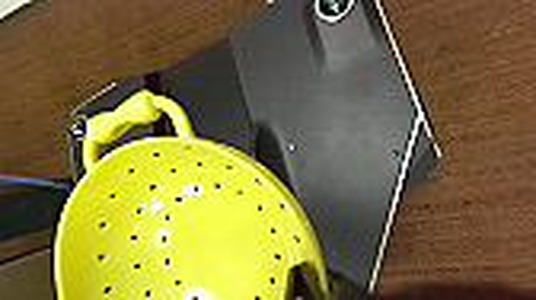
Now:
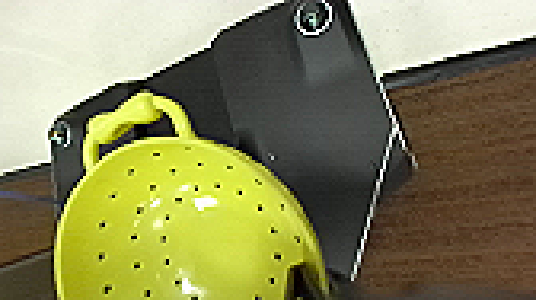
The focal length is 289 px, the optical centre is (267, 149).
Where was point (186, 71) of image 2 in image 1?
[202, 61]
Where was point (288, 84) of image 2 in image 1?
[308, 72]
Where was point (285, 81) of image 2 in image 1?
[304, 69]
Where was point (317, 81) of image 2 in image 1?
[338, 68]
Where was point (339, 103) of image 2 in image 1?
[361, 91]
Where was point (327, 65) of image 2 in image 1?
[348, 51]
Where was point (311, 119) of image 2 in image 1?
[331, 108]
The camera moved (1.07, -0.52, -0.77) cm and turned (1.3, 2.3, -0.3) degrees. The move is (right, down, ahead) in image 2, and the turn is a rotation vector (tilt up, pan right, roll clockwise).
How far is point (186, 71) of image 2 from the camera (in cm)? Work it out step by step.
In image 1: (202, 61)
Lens distortion: small
With the camera's turn undone = (202, 61) rotated by (-1.3, -2.3, 0.3) degrees = (191, 67)
Parallax in x = 191 - 186 = 5 px, too small to triangulate
Estimated depth ≈ 55.4 cm
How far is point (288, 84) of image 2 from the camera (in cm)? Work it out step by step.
In image 1: (308, 72)
Lens distortion: small
With the camera's turn undone = (308, 72) rotated by (-1.3, -2.3, 0.3) degrees = (296, 80)
Parallax in x = 296 - 288 = 8 px, too small to triangulate
Estimated depth ≈ 43.5 cm
